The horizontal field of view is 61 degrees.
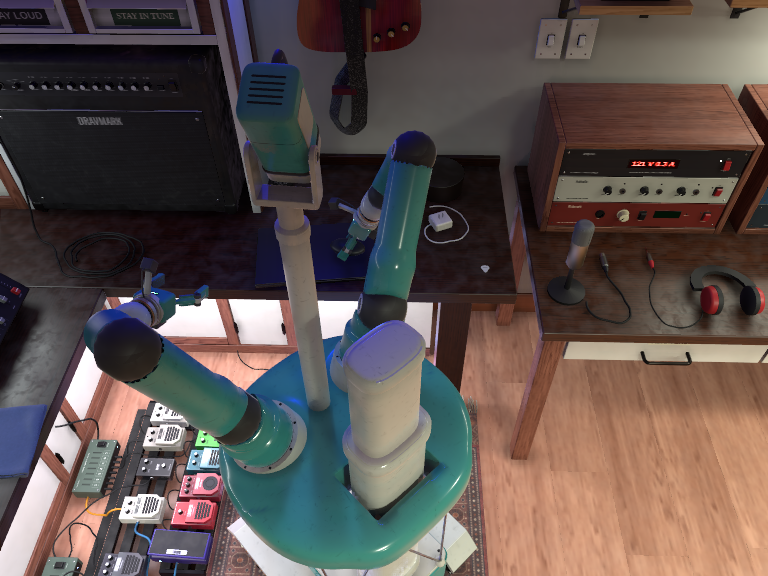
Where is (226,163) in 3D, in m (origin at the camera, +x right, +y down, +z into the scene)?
(-0.444, -0.351, 1.839)

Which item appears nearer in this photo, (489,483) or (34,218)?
(34,218)

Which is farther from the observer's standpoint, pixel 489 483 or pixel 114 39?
pixel 489 483

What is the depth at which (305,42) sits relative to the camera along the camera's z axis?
1.743 m

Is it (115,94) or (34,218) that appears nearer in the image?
(115,94)

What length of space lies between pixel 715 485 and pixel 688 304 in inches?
31.45

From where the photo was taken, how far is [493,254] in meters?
1.852

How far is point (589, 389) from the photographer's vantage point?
2.406 meters

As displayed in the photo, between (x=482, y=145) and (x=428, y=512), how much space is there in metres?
1.217

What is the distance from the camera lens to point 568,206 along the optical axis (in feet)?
6.054

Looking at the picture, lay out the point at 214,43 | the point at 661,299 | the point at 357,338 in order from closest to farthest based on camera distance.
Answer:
the point at 357,338
the point at 214,43
the point at 661,299

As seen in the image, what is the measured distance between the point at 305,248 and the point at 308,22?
883mm

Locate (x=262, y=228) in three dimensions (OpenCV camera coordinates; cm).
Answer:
(-35.6, -17.4, 190.9)

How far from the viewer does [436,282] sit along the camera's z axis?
1782 mm

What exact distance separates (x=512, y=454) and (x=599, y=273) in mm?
737

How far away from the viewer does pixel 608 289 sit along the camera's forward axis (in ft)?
5.770

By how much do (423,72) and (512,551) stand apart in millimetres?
1473

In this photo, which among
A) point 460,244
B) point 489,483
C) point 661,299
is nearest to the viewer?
point 661,299

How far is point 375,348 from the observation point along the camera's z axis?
1.059 m

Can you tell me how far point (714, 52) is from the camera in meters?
1.830

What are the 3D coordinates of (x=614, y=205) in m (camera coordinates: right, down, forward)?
(0.649, -0.232, 1.837)

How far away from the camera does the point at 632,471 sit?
218.6 cm

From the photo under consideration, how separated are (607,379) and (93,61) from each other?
1974 mm
